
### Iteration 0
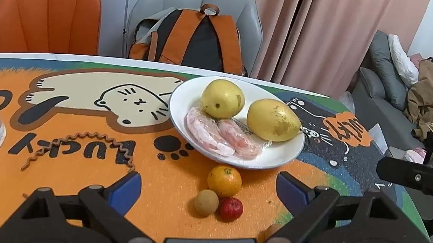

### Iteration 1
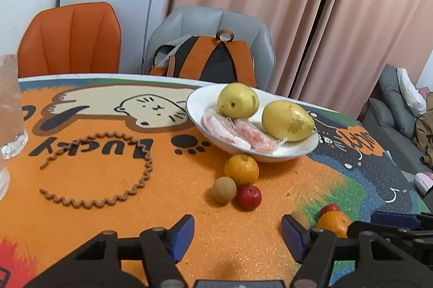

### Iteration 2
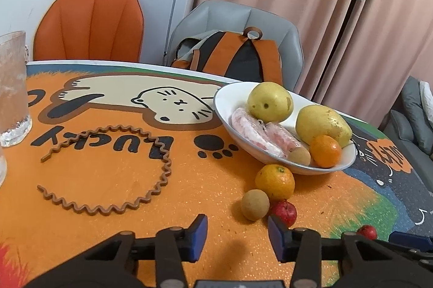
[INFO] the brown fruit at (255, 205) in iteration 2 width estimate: 3 centimetres
